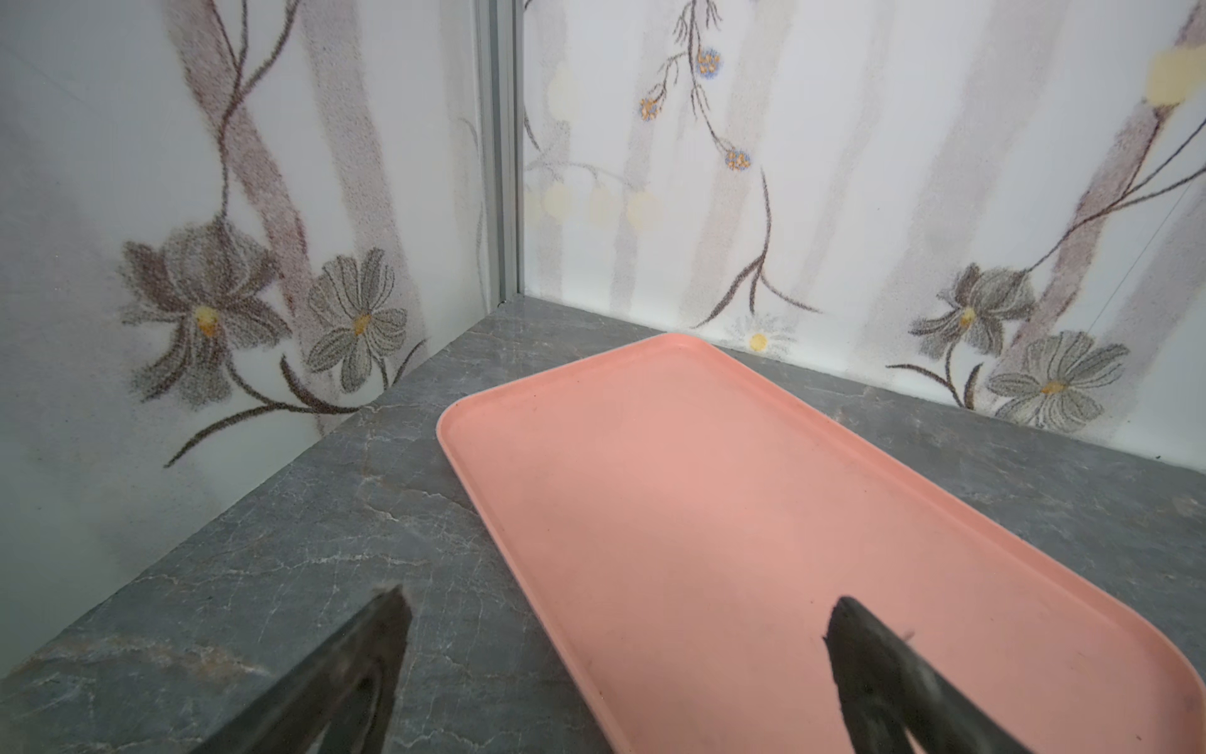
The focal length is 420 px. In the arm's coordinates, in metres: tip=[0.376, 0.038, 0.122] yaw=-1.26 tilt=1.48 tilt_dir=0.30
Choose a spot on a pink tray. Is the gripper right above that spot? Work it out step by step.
Pink tray: pixel (688, 511)
Spot straight below the gripper: below the image
Gap right in the image ≈ 0.062 m
Gap up in the image ≈ 0.132 m
Image right, in the arm's axes = (cos(yaw), sin(yaw)) = (cos(-1.26), sin(-1.26)) = (0.306, -0.952)
Image up, in the arm's axes = (-sin(yaw), cos(yaw)) = (0.952, 0.306)
Move = gap right * image right + gap up * image up = 0.062 * (0.306, -0.952) + 0.132 * (0.952, 0.306) = (0.145, -0.019) m
New position = tip + move = (0.376, 0.038) + (0.145, -0.019) = (0.521, 0.019) m
Distance to move = sqrt(0.145^2 + (-0.019)^2) = 0.146 m
Lined up (within 0.02 m)? 0.146 >= 0.02, so no
